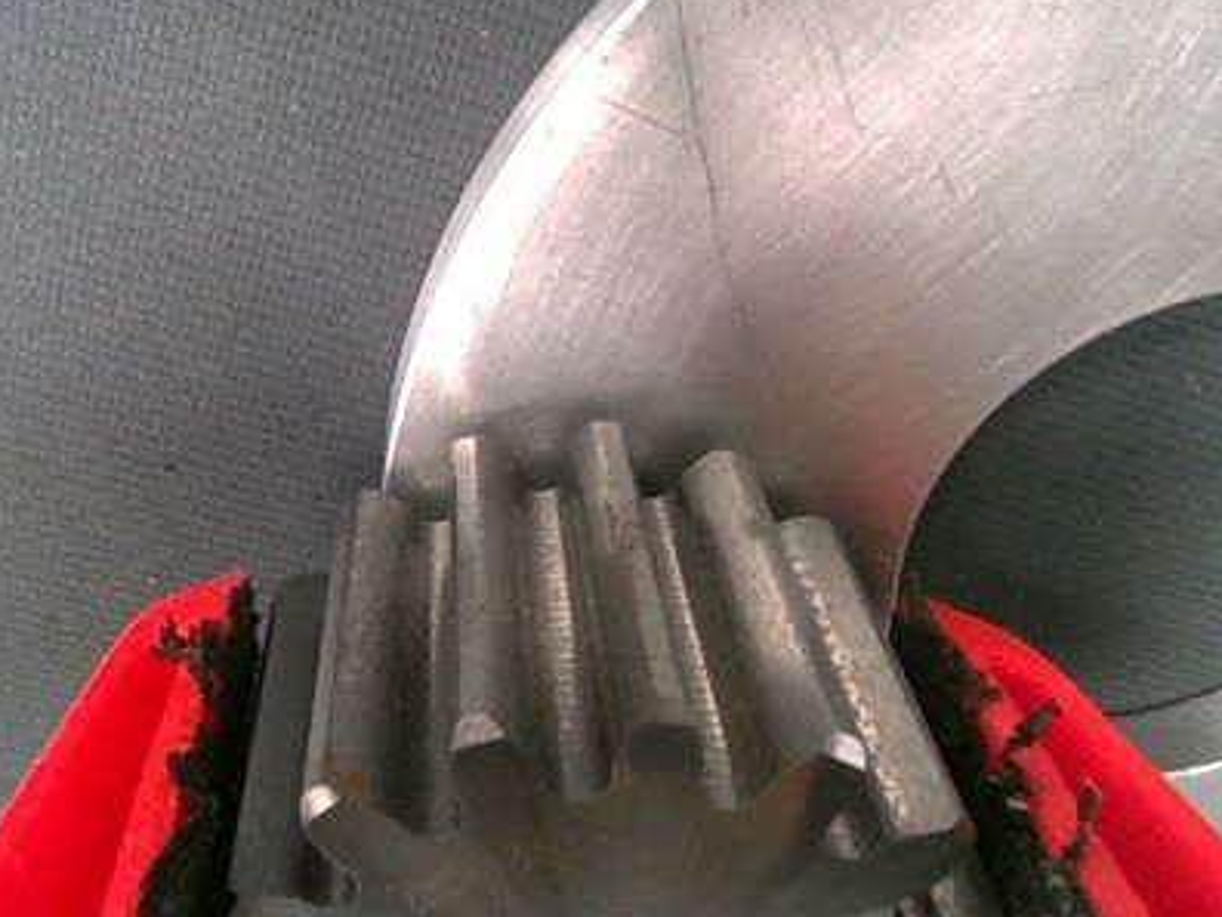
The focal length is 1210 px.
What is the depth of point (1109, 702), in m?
0.116
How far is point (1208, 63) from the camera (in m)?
0.081
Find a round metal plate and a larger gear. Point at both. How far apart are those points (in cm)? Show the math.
Round metal plate: at (1013, 66), depth ≈ 8.0 cm
Larger gear: at (597, 798), depth ≈ 6.5 cm
Offset across the image ≈ 5.2 cm
Depth offset = 8.0 - 6.5 = 1.5 cm
Straight-line distance = √(offset across the image² + depth offset²) = √(5.2² + 1.5²) = 5.4 cm
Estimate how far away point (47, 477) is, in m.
0.103
